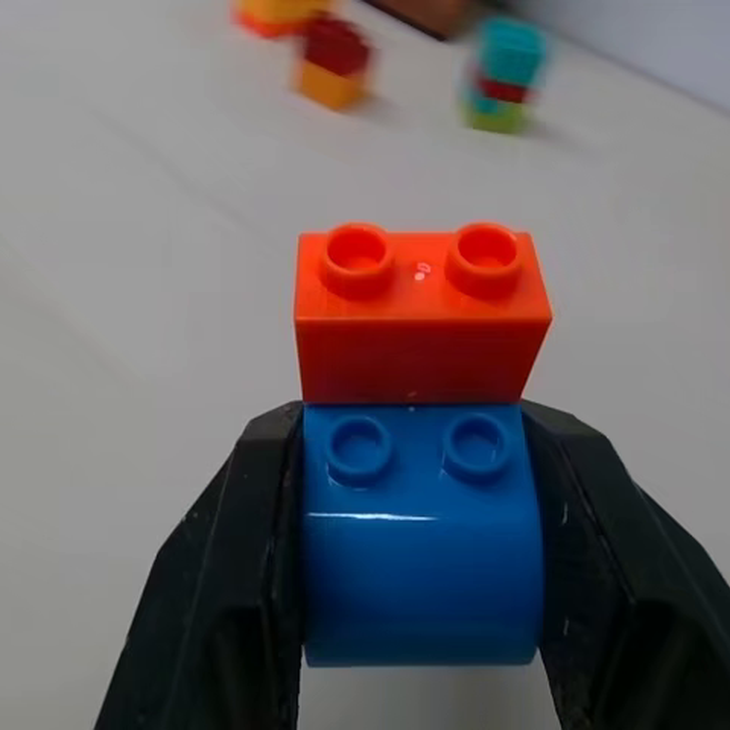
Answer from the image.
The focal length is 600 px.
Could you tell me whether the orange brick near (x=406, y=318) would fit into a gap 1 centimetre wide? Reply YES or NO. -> NO
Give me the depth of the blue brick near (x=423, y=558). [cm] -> Maybe 7.2 centimetres.
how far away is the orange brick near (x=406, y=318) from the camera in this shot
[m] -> It's 0.074 metres away.
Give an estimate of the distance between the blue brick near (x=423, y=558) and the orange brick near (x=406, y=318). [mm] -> About 29 millimetres, straight-line.
